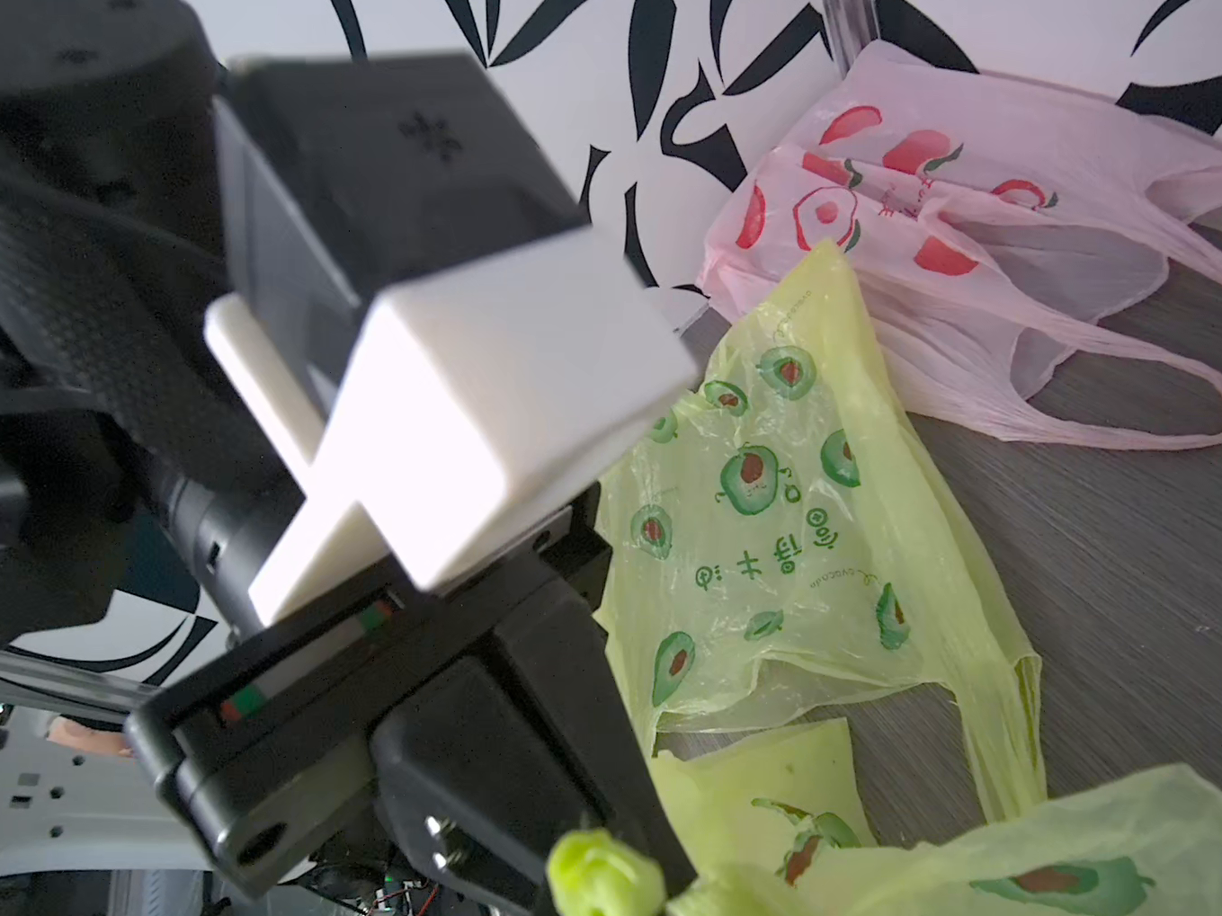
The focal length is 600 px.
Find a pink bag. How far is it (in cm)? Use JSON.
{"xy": [1007, 201], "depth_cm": 46.6}
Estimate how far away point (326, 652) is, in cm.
10.7
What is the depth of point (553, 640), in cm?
11.9
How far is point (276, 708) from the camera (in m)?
0.099
